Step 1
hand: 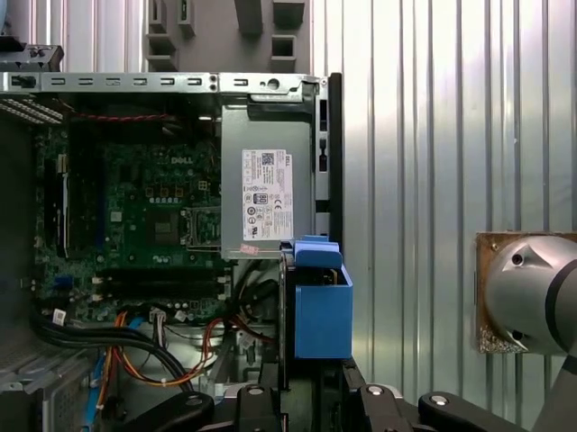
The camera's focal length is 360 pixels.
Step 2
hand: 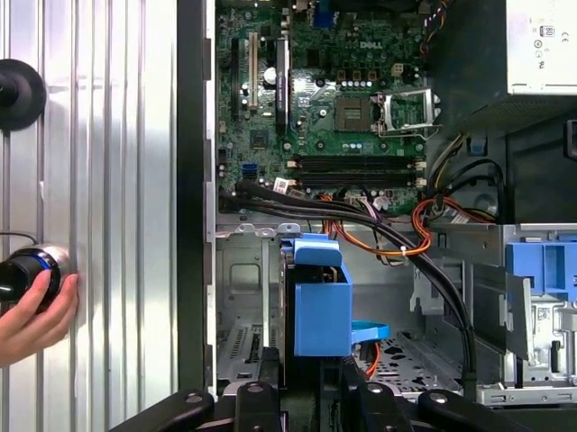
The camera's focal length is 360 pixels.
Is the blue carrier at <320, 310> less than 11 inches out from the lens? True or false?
True.
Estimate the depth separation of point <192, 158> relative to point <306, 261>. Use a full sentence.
From the viewpoint, point <192, 158> is farther than point <306, 261> by approximately 5.2 inches.
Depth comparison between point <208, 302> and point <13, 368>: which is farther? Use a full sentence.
Comparing how far point <208, 302> and point <13, 368> are from the camera, the farther is point <13, 368>.
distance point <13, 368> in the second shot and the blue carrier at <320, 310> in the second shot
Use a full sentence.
As the crow flies, point <13, 368> in the second shot to the blue carrier at <320, 310> in the second shot is 18.6 inches.
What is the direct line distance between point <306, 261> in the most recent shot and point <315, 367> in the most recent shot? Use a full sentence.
Measured in 3D, the distance from point <306, 261> in the most recent shot to point <315, 367> in the most recent shot is 1.5 inches.
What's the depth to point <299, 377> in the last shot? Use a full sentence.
Point <299, 377> in the last shot appears at a camera distance of 5.0 inches.
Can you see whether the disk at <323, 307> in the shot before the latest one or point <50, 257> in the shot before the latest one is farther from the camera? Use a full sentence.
Between the disk at <323, 307> in the shot before the latest one and point <50, 257> in the shot before the latest one, the greater distance from the camera belongs to point <50, 257> in the shot before the latest one.
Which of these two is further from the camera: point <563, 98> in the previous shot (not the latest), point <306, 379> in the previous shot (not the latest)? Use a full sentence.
Of point <563, 98> in the previous shot (not the latest) and point <306, 379> in the previous shot (not the latest), the more distant from the viewpoint is point <563, 98> in the previous shot (not the latest).
